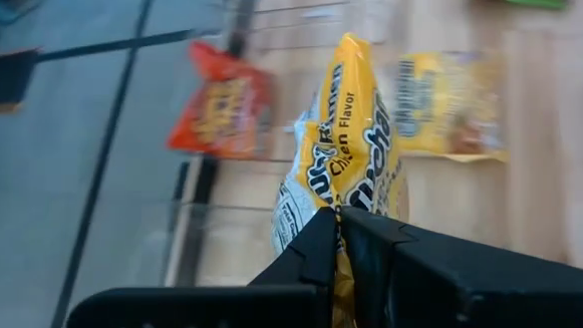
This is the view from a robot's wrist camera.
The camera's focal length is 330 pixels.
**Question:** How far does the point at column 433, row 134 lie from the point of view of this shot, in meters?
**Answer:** The point at column 433, row 134 sits about 0.330 m away.

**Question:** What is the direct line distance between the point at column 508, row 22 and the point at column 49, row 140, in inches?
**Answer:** I get 93.7 in.

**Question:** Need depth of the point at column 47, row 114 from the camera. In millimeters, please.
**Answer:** 2108 mm.

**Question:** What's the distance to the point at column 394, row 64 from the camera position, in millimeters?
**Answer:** Somewhere near 411 mm.

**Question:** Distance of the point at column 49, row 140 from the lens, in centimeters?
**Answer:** Approximately 201.5 cm.

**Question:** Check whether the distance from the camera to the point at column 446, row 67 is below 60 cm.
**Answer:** yes

